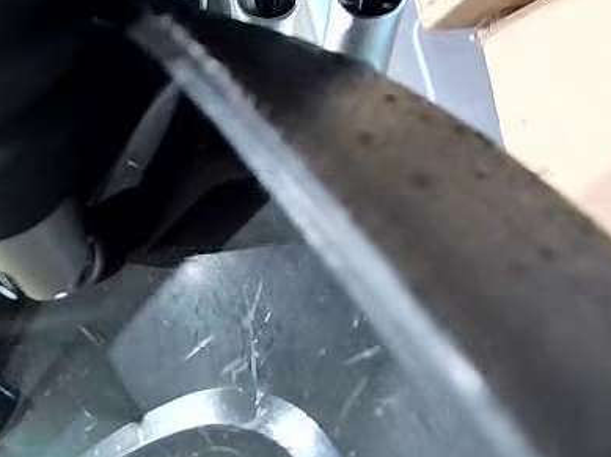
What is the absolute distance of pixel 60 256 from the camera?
0.277ft

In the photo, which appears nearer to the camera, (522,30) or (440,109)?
(440,109)

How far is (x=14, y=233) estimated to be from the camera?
0.074m

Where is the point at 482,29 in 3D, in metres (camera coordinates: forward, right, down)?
(0.476, 0.160, -0.184)

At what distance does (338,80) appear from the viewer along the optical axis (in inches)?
2.55

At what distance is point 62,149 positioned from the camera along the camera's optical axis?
2.72 inches

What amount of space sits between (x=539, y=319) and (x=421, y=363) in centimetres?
1.2

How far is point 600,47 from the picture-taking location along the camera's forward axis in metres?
0.384

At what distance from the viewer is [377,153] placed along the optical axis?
0.056 meters

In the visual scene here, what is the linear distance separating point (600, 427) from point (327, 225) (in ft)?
0.087

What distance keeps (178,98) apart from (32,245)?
3.7 centimetres

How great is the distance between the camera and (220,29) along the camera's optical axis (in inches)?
2.39

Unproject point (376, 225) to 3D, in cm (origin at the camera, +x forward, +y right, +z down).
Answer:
(4.8, 0.6, 0.0)

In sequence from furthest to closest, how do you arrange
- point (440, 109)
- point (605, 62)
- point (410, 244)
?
point (605, 62)
point (440, 109)
point (410, 244)

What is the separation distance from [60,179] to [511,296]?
0.063 meters

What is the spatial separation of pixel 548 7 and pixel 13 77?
455mm

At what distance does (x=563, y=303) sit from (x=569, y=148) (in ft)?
1.335

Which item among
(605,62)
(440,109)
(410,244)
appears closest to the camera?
(410,244)

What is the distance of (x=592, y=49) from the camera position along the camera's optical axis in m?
0.389

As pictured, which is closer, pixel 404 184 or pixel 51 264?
pixel 404 184

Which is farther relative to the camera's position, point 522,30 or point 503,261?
point 522,30

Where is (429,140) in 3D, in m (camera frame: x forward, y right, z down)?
(0.063, 0.015, -0.011)

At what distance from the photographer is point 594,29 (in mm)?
386
